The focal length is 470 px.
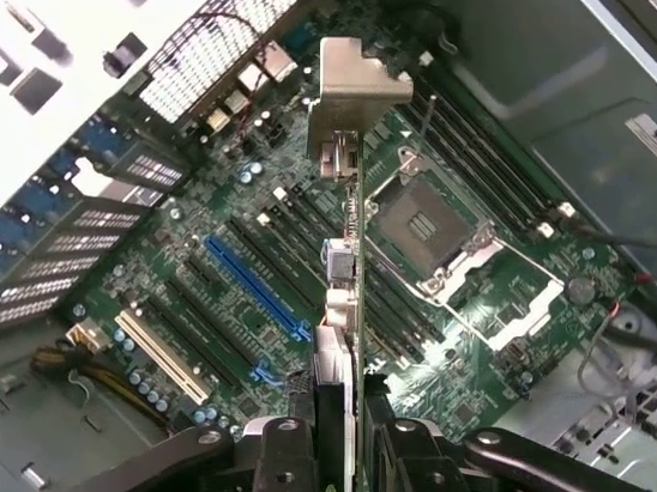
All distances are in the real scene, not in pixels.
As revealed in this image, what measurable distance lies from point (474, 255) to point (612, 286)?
0.11m

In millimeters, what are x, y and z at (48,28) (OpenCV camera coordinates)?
(-209, -163, 341)

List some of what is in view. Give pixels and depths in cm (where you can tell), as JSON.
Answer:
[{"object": "CPU socket", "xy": [431, 228], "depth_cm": 34.2}, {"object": "gpu", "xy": [335, 431]}]

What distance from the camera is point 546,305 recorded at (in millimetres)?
296

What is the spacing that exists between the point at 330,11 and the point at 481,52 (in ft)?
0.33

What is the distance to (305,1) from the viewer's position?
307 millimetres

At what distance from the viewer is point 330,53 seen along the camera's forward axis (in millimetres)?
121

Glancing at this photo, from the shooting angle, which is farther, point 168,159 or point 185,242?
point 185,242

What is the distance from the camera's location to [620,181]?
28.8cm

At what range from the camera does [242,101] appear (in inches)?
12.60

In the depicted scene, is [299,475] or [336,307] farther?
[336,307]

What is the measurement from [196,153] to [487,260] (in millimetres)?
219

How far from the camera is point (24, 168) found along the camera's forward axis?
185 mm

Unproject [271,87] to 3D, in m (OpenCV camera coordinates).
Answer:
(-0.039, -0.109, 0.323)

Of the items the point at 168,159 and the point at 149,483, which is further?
the point at 168,159

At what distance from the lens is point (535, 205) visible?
342 millimetres

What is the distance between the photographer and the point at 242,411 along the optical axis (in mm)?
340

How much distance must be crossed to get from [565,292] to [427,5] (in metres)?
0.22
